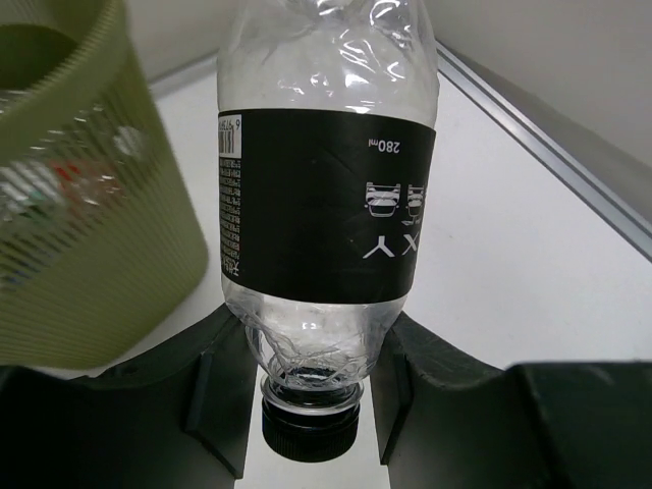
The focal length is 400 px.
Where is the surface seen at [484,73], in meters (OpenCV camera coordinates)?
(0.239, -0.271, 0.607)

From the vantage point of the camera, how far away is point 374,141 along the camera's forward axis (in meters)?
0.087

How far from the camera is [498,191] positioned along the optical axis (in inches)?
20.02

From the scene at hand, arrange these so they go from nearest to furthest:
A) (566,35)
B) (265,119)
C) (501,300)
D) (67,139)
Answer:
(265,119)
(67,139)
(501,300)
(566,35)

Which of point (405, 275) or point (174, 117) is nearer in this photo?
point (405, 275)

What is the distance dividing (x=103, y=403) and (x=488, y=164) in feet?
1.803

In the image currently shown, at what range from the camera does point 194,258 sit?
395mm

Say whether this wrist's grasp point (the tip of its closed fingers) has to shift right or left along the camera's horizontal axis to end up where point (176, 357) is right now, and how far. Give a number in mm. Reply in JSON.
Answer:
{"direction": "left", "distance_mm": 26}

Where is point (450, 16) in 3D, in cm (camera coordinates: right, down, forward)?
(18.8, -36.1, 61.1)

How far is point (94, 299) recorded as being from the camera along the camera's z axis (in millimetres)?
295

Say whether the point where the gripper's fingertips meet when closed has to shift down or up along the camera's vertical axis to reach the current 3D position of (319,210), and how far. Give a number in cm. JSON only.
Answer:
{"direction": "up", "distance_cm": 2.5}

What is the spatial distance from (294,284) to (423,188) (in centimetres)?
4.1

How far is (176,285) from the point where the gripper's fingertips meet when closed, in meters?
0.282

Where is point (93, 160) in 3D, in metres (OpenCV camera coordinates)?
(-0.124, -0.047, 0.207)

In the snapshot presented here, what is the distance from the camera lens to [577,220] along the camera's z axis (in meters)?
0.497

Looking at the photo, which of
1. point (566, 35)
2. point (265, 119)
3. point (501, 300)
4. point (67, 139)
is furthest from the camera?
point (566, 35)

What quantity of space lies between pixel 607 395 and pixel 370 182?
0.211 ft

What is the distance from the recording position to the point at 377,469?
1.224 feet

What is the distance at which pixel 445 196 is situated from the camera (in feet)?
1.642

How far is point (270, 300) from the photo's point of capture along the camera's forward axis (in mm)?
96

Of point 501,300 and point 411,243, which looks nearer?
point 411,243

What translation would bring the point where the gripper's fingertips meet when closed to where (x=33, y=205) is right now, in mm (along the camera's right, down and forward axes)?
(-140, -38, 45)

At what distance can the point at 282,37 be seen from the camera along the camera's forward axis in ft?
0.281

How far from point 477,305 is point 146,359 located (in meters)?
0.417

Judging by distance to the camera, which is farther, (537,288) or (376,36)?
(537,288)

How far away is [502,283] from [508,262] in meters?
0.029
